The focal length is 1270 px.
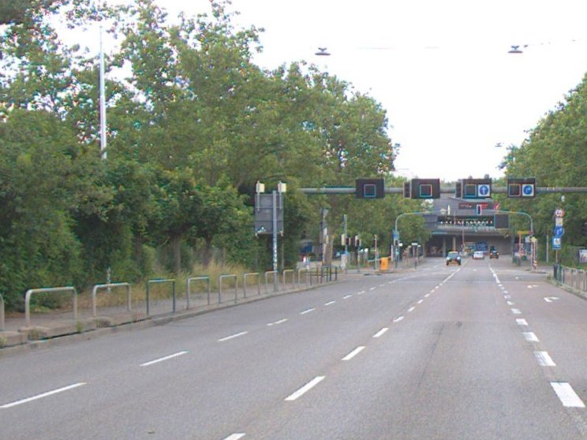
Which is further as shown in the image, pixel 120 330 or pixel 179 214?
pixel 179 214

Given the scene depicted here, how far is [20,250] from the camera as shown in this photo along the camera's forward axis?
36836 mm

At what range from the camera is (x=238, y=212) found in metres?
61.9

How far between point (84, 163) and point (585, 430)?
25.2 m

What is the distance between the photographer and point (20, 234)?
36.4 meters

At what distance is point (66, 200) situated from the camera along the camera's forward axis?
34.6 m

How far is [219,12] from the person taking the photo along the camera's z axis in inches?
2772

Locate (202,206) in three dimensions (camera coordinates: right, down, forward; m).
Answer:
(-3.46, -0.51, 50.35)

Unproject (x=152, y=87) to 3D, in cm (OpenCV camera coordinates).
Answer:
(-747, -682, 7068)

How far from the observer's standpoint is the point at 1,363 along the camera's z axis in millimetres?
22243

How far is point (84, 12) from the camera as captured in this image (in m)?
33.9

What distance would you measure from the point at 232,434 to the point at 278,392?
3806 mm

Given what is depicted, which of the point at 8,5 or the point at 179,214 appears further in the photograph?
the point at 179,214

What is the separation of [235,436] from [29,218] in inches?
961

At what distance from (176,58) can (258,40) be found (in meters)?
6.05

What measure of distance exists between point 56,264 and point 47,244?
153 cm

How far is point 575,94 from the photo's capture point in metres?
76.7

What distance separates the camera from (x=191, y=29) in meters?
71.6

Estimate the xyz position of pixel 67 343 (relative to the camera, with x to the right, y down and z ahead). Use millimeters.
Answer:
(-4497, 2380, 26435)

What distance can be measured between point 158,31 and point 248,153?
841 centimetres
